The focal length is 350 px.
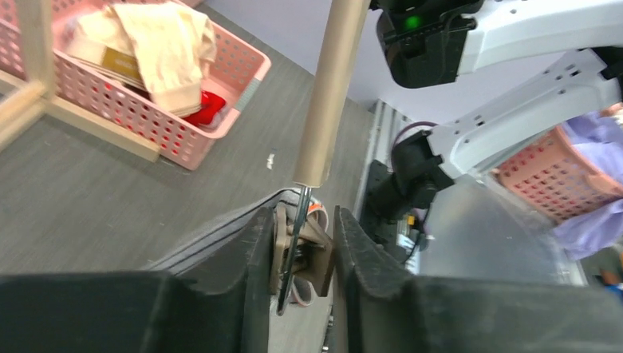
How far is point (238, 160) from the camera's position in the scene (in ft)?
1.622

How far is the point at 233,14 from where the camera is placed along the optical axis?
0.740 meters

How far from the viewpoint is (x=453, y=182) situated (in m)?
0.466

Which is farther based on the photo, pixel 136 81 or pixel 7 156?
pixel 136 81

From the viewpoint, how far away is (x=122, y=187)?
0.387 metres

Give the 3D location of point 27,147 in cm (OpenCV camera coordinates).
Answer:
(-30.5, -3.1, 36.0)

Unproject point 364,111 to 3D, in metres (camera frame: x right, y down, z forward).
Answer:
(0.112, -0.139, 0.739)

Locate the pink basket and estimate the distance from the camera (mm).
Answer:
(110,102), 384 mm

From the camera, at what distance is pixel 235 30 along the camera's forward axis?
2.220 feet

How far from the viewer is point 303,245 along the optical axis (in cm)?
13.4

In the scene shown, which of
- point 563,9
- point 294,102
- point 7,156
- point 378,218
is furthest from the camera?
point 294,102

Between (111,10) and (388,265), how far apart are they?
0.478 metres

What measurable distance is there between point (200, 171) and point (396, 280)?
415 mm

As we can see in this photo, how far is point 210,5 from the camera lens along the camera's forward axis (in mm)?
698

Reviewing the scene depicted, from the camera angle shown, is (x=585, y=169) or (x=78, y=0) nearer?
(x=78, y=0)

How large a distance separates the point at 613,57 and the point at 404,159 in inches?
9.45

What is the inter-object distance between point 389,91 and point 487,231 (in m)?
0.361

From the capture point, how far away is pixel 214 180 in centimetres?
45.5
